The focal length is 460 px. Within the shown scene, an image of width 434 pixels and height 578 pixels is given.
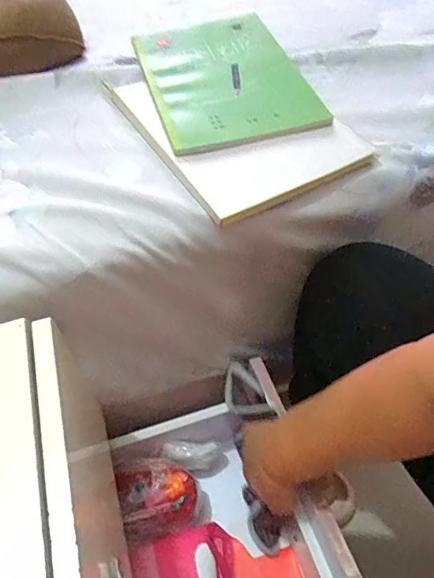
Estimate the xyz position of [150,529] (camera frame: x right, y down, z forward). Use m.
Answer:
(-0.074, 0.267, 0.508)

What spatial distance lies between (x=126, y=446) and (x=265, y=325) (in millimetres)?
224

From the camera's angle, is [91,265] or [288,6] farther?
[288,6]

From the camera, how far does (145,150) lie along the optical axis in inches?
19.48

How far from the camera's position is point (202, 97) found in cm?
52.3

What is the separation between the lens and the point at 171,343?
52.5 cm

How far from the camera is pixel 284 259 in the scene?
1.620 feet

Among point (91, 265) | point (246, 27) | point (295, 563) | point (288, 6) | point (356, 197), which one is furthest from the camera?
point (288, 6)

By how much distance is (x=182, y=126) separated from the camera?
0.498 metres

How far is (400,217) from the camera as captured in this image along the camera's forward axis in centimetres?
50.1

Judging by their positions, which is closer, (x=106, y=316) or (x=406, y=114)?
(x=106, y=316)

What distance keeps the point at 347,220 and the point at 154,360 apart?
0.263m

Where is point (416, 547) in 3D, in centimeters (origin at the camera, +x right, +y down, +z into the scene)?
(28.7, 37.3, 65.8)

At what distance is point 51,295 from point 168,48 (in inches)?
14.04

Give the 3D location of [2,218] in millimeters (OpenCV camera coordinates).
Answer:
(-202, -66, 439)

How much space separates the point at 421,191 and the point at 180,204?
0.255 m

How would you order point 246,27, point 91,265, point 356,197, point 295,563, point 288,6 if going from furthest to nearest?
point 288,6 > point 246,27 > point 295,563 > point 356,197 > point 91,265

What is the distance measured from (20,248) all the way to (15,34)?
12.22 inches

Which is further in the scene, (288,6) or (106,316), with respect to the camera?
(288,6)

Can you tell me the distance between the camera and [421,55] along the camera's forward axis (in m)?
0.559

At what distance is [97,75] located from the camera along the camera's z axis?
0.569m

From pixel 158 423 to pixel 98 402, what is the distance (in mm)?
80

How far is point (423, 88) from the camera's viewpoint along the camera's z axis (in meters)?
0.534
